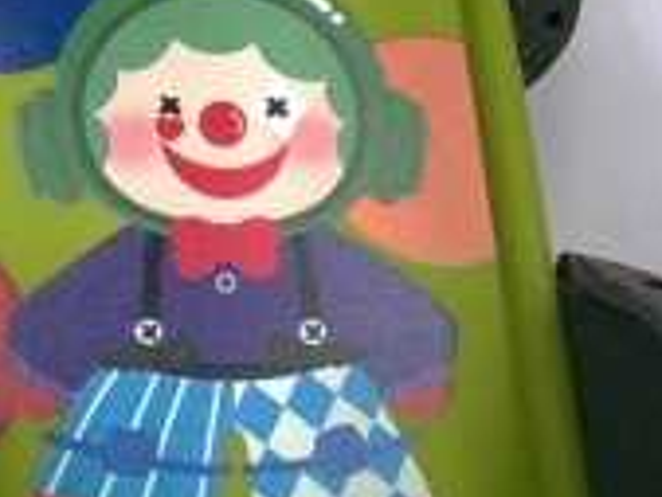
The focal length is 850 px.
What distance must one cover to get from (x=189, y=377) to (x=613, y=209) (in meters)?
0.149

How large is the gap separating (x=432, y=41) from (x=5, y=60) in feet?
0.155

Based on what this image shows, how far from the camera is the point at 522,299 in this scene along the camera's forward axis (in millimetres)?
89

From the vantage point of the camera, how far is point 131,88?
0.089 metres

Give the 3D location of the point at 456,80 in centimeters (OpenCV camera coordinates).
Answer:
(1.3, -1.8, 9.8)

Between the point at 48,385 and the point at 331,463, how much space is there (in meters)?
0.027

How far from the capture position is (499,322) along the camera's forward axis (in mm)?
89

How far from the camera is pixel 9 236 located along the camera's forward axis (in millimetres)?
81

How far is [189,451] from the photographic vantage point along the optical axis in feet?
0.255

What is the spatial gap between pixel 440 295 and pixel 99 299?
3.3 cm

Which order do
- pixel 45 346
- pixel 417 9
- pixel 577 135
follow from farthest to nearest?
pixel 577 135 → pixel 417 9 → pixel 45 346

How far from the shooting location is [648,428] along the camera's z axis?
0.078 meters

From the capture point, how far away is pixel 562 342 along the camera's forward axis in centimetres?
8.8

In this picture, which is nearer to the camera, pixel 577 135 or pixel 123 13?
pixel 123 13

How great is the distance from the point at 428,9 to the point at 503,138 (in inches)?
0.70

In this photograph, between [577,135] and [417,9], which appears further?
[577,135]

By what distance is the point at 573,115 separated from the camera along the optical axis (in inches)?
8.45

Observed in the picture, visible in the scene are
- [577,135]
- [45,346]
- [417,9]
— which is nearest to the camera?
[45,346]

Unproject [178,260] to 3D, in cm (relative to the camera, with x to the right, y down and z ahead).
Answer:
(-1.5, 0.1, 8.3)

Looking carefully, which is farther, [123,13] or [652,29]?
[652,29]

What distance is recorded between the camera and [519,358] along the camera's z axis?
88mm

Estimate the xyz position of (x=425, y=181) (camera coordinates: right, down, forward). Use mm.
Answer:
(9, -7, 92)

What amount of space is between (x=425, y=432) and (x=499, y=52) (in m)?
0.042
